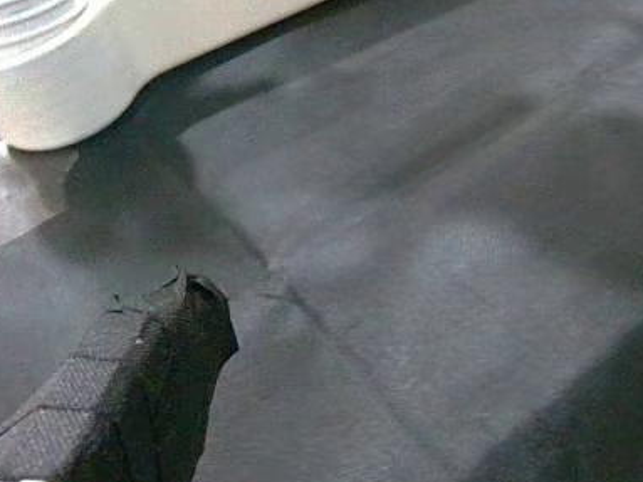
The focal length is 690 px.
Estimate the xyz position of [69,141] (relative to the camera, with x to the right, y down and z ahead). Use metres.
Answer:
(-0.089, -0.036, 0.254)

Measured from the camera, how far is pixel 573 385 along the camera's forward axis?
0.163 metres

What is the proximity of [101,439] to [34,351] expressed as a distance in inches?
5.51

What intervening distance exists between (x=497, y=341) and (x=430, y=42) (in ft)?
0.444

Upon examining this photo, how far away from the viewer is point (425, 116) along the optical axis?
0.234 m

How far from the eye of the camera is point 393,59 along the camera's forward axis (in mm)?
259

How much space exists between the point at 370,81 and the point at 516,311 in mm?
112

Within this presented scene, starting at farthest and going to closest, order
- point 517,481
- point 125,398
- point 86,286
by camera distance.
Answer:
1. point 86,286
2. point 517,481
3. point 125,398

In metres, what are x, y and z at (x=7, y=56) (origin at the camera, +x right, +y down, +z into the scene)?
(-0.099, -0.059, 0.227)

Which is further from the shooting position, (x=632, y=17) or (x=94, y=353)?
(x=632, y=17)

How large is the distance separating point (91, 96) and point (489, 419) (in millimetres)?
176

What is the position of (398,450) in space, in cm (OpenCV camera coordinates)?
(1.9, 5.0, 16.1)

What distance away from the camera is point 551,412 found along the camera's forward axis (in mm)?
160

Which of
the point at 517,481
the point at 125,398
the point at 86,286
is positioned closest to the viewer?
the point at 125,398

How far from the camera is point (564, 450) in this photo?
0.505 ft

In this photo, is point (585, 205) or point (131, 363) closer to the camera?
point (131, 363)

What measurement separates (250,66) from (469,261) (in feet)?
0.421

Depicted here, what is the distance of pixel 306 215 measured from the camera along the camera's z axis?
0.215 m

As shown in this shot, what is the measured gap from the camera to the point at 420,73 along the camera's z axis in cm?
25.1

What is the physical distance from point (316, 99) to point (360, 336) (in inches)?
4.07

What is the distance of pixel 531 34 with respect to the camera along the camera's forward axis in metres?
0.254

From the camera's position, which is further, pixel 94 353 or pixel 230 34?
pixel 230 34

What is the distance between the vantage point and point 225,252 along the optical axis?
21.1cm
